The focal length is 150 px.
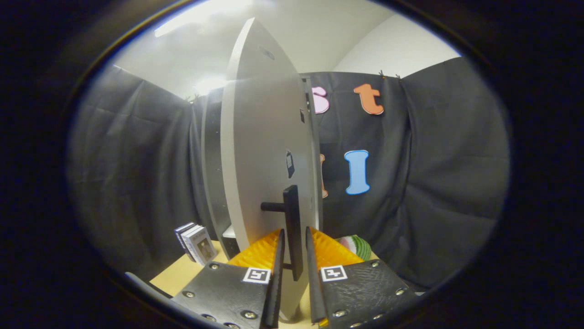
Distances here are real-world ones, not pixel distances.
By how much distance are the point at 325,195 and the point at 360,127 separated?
1.780 feet

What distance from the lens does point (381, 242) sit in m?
0.885

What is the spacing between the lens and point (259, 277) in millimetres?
60

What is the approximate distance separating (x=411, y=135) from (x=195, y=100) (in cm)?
172.7

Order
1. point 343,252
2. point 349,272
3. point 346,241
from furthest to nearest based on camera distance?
point 346,241 → point 343,252 → point 349,272

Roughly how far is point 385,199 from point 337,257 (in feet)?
3.166

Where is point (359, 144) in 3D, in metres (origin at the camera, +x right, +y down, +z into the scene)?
(0.393, -0.187, 0.862)

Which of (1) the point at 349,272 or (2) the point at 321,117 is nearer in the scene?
(1) the point at 349,272

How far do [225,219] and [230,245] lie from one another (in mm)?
133

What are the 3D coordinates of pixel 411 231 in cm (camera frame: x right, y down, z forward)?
(79.0, 48.1, 70.7)

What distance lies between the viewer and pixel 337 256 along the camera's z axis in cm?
8.7

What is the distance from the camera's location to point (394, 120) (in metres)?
0.800

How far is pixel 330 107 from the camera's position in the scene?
871mm

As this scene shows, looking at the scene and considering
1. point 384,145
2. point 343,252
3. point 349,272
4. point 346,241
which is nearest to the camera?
point 349,272

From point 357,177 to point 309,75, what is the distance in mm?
889

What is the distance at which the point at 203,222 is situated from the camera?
89.3 centimetres

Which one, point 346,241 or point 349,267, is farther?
point 346,241

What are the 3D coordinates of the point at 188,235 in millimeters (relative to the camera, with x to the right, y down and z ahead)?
(-510, 351, 508)

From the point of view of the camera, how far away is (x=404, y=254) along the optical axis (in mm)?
696

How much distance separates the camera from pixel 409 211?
2.481 ft

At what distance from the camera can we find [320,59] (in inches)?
59.55

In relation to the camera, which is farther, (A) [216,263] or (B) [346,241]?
(B) [346,241]

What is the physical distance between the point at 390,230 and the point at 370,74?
1.369 m
